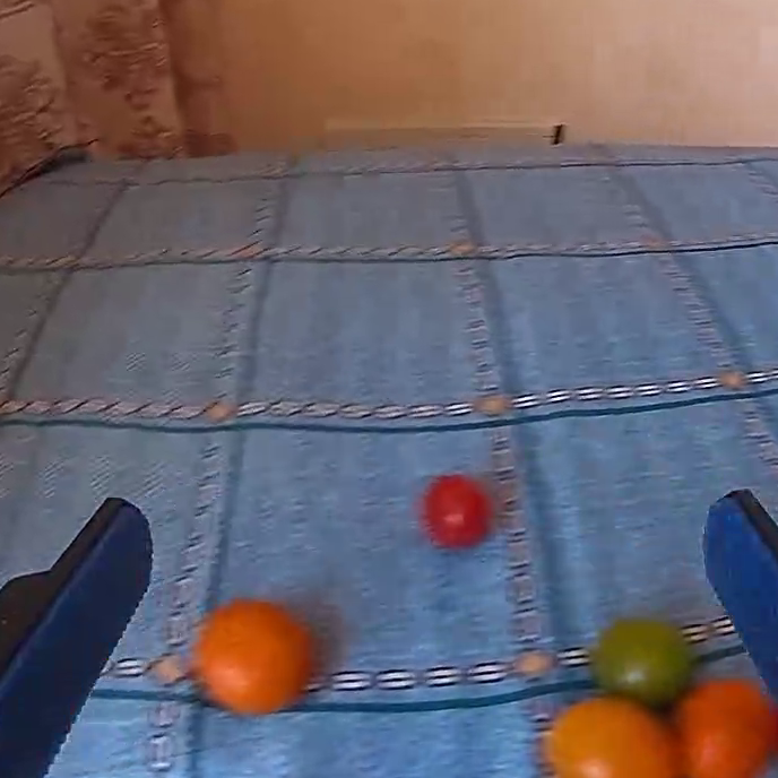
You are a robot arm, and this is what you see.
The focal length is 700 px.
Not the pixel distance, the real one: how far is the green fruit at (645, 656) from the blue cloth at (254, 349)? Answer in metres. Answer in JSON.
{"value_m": 0.235}
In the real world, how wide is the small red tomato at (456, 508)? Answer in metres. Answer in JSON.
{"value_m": 0.026}
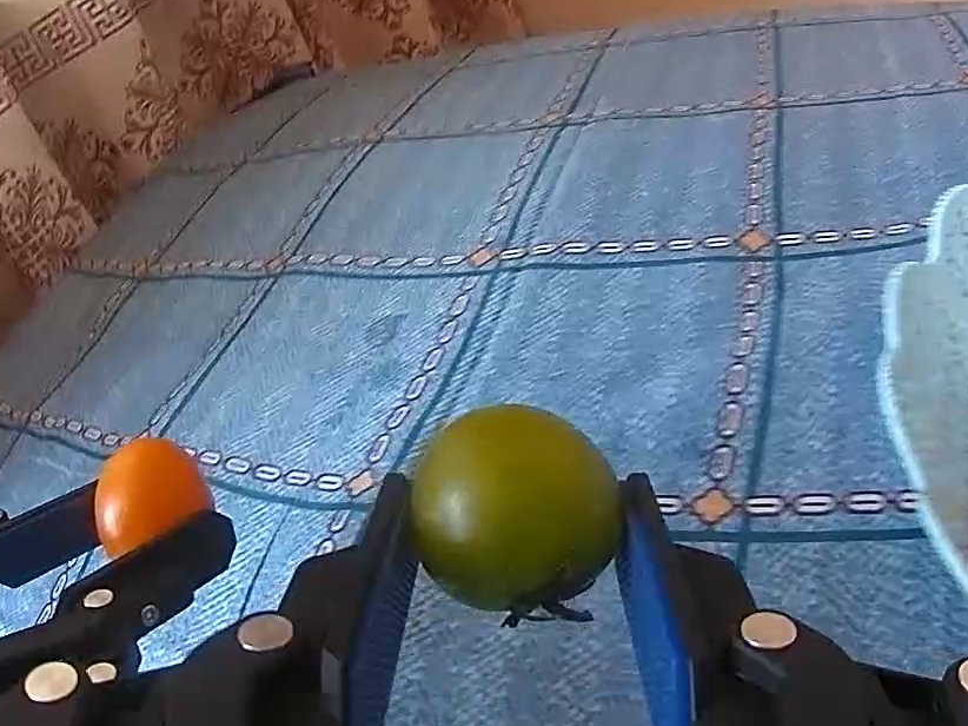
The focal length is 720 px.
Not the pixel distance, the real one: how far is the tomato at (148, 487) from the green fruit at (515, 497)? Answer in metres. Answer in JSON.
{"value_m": 0.121}
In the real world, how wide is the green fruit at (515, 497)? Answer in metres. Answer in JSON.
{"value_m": 0.032}
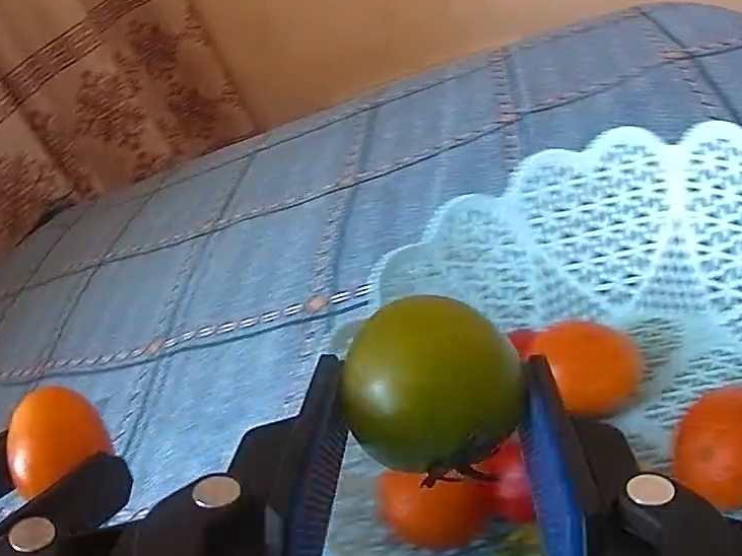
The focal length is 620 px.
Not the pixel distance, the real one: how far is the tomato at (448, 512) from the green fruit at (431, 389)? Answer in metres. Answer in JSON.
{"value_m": 0.093}
